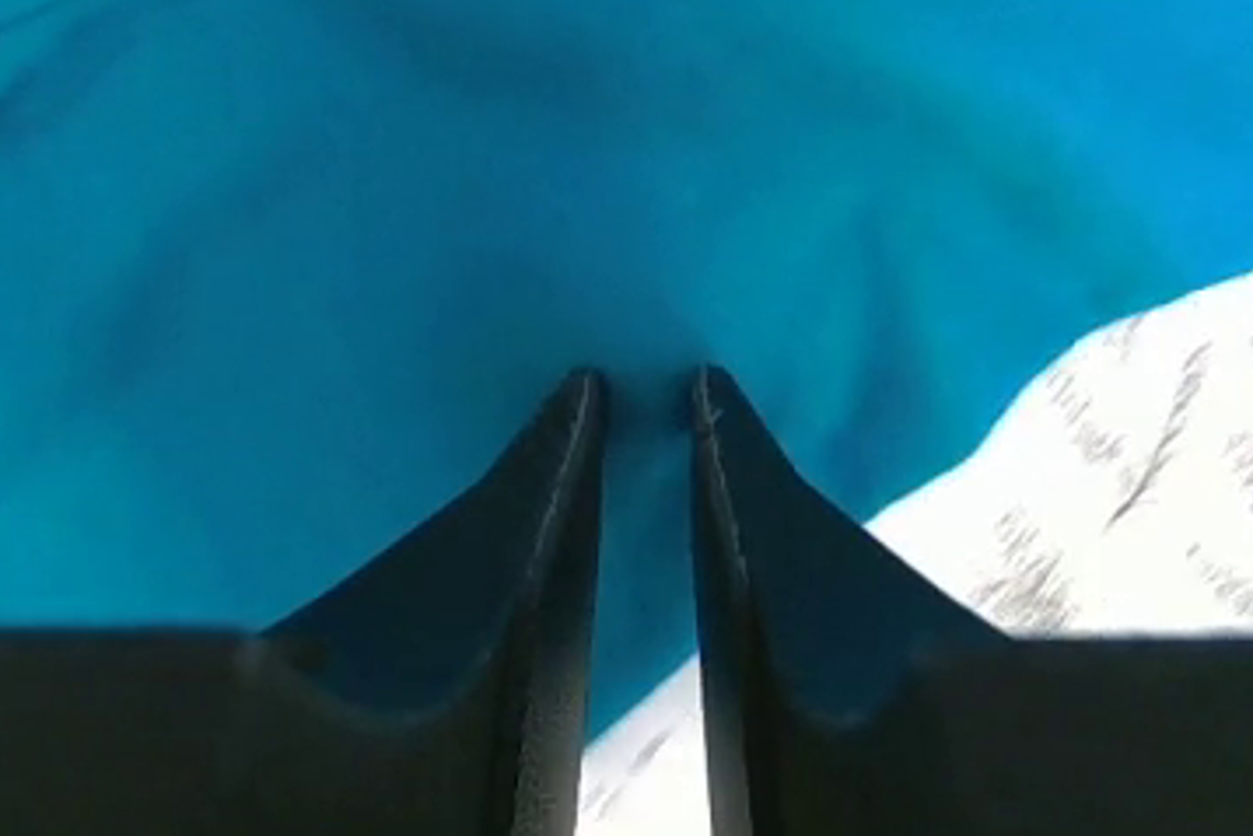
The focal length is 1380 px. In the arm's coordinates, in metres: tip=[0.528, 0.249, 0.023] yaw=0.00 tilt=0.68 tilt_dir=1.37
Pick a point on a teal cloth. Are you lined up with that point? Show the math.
Teal cloth: at (589, 1)
Going straight down, the gripper lands at: (643, 398)
Offset right in the image ≈ -0.005 m
Offset up in the image ≈ 0.042 m
Image right, in the arm's axes = (cos(yaw), sin(yaw)) = (cos(0.00), sin(0.00)) = (1.000, 0.000)
Image up, in the arm's axes = (-sin(yaw), cos(yaw)) = (0.000, 1.000)
Move = offset right × image right + offset up × image up = -0.005 × (1.000, 0.000) + 0.042 × (0.000, 1.000) = (-0.005, 0.042) m
New position = tip + move = (0.528, 0.249) + (-0.005, 0.042) = (0.523, 0.291) m
Distance to move = √((-0.005)² + 0.042²) = 0.042 m
Lined up (within 0.02 m)? 0.042 ≥ 0.02, so no
